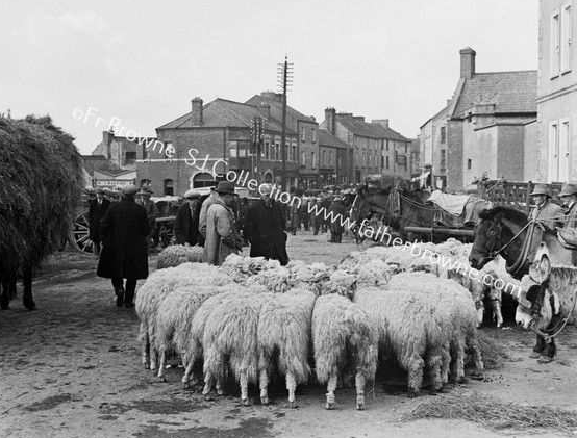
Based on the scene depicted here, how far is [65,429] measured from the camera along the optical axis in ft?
18.6

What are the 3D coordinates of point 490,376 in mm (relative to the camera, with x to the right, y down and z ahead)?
(2267, 1769, 7420)

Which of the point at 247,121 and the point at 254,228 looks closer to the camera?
the point at 254,228

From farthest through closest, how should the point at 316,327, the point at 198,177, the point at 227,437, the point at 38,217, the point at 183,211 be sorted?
the point at 198,177, the point at 183,211, the point at 38,217, the point at 316,327, the point at 227,437

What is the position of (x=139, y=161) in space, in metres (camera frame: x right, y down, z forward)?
(-12.80, -4.91, 57.03)

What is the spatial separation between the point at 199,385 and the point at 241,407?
816mm

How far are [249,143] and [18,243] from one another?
46.2 meters

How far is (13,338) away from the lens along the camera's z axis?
9124 millimetres

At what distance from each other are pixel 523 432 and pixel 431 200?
35.1ft

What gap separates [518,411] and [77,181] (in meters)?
9.19

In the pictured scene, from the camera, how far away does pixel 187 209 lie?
44.2 feet

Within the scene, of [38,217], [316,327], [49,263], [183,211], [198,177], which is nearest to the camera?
[316,327]

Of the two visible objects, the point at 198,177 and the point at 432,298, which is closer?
the point at 432,298

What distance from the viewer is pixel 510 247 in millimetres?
8777

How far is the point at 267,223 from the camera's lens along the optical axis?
11.0 m

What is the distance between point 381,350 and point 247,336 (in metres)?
1.60

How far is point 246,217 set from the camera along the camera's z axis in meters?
11.0

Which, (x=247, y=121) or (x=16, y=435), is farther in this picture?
(x=247, y=121)

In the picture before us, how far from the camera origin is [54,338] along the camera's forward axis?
360 inches

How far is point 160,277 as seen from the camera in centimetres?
818

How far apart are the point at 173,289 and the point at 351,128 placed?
72.4 metres

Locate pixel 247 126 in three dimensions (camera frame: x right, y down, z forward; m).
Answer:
(-3.39, -7.65, 54.85)

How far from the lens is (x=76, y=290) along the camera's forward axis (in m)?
13.6
